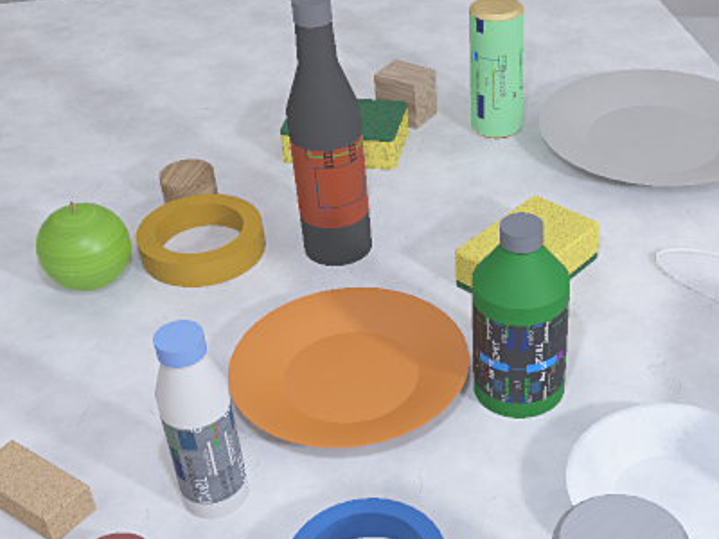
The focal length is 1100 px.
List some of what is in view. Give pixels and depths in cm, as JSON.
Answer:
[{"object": "plate", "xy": [347, 367], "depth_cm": 85.3}, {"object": "cylinder", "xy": [187, 178], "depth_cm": 104.1}]

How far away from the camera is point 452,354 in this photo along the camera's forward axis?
32.99 inches

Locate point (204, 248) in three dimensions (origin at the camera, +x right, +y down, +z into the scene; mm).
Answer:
(-136, -18, 1001)

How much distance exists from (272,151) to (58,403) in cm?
37.8

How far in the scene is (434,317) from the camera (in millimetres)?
873

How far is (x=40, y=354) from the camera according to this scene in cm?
90.1

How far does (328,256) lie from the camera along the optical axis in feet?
3.151

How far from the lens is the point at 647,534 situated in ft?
1.861

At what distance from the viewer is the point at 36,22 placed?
4.642ft

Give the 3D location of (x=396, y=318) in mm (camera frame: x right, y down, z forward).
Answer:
(30, 40, 885)

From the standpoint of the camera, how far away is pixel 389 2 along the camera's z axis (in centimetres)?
140.4

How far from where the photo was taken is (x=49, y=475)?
760 millimetres
